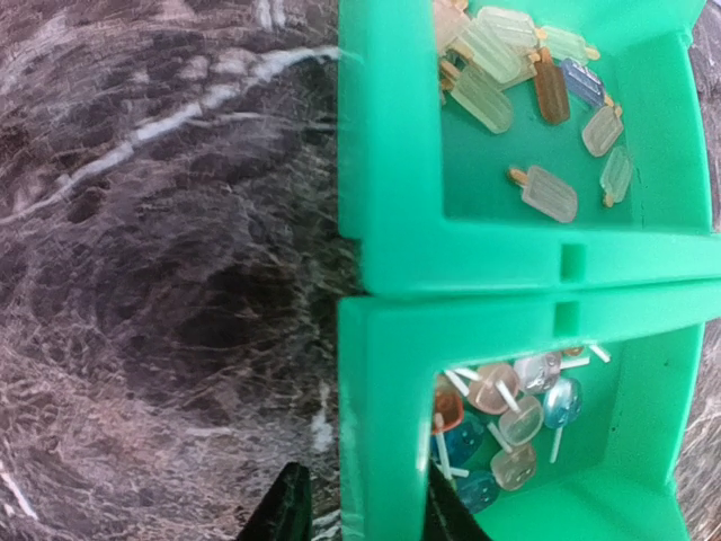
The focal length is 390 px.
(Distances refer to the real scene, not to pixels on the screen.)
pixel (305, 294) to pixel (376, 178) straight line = 8.4 centimeters
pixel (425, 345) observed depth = 5.3 centimeters
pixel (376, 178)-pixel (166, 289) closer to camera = Pixel (376, 178)
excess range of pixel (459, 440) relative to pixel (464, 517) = 7.1 centimeters
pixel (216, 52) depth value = 11.6 centimeters
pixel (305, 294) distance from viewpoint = 12.9 centimeters
